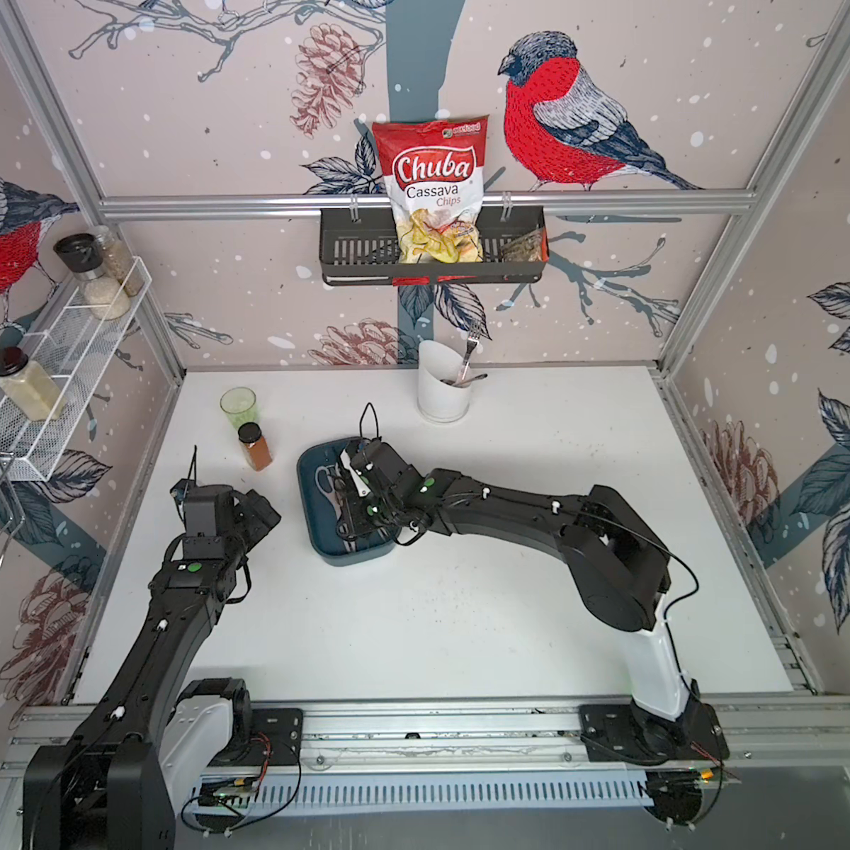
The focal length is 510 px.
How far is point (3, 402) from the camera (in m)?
0.692
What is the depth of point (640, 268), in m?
1.109
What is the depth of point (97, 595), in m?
0.940
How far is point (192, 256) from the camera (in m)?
1.061
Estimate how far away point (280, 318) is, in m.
1.187
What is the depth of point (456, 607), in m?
0.870
